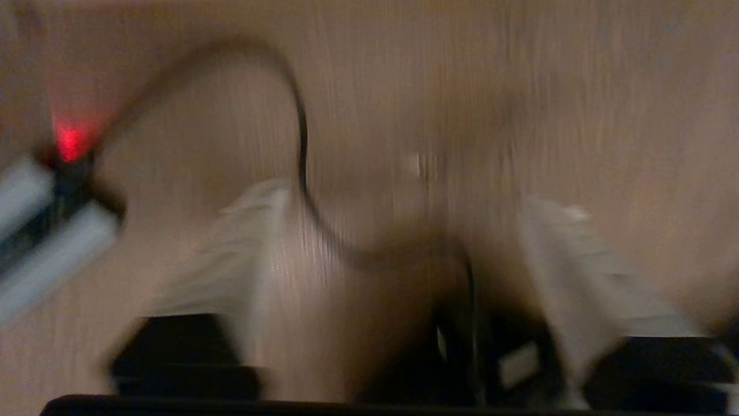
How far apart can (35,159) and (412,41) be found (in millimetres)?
487

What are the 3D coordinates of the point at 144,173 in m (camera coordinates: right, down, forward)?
(-0.276, -0.046, 0.463)

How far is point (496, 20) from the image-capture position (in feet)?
1.907

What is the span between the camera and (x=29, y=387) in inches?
19.77

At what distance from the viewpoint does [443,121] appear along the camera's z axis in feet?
1.992

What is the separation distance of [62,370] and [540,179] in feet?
2.775

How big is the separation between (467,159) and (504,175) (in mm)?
98

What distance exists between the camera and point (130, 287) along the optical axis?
505 mm

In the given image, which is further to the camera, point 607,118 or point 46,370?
point 607,118

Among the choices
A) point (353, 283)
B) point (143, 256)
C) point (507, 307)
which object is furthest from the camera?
point (507, 307)

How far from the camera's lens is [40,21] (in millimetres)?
375

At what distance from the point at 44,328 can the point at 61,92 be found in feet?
0.991

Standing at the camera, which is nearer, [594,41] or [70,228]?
[70,228]

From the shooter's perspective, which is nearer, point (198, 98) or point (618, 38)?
point (198, 98)

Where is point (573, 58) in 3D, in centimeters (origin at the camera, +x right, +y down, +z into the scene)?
(36.8, -27.4, 67.1)

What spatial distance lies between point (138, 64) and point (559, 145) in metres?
0.709

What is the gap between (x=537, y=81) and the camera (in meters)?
0.657

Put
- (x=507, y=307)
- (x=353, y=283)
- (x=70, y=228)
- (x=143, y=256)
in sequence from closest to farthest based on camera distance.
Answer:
(x=70, y=228) → (x=143, y=256) → (x=353, y=283) → (x=507, y=307)

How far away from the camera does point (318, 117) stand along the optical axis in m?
0.523

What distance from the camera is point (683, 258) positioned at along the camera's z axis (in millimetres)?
1014

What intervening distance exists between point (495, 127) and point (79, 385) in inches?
29.52

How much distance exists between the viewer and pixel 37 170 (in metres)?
0.384

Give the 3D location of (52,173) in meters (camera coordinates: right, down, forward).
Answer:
(-0.331, -0.039, 0.393)
